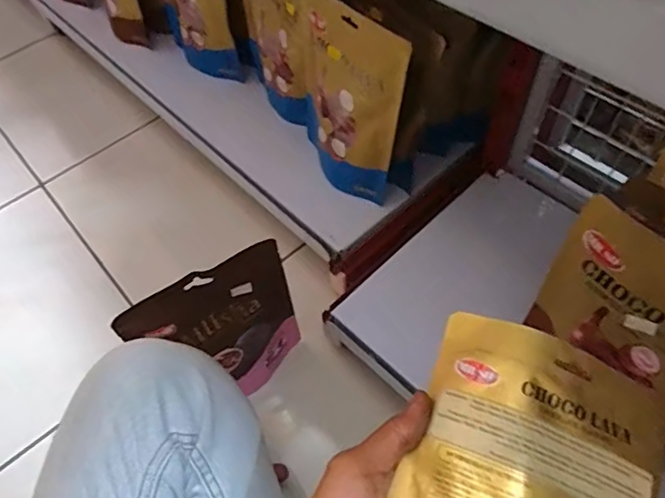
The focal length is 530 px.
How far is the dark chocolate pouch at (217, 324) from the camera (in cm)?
58.1
